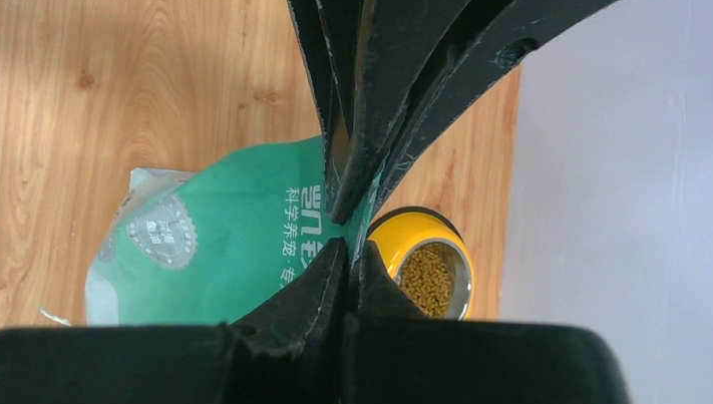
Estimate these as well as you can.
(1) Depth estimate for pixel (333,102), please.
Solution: 12.9 centimetres
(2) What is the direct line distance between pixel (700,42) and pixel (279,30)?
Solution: 48.7 centimetres
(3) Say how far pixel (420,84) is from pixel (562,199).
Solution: 59.3 centimetres
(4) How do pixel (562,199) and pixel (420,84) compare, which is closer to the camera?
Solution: pixel (420,84)
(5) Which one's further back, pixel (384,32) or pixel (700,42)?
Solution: pixel (700,42)
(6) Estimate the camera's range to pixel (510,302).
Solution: 67.7 centimetres
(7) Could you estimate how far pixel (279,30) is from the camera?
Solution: 47.6 centimetres
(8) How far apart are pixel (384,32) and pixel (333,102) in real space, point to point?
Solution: 5.3 centimetres
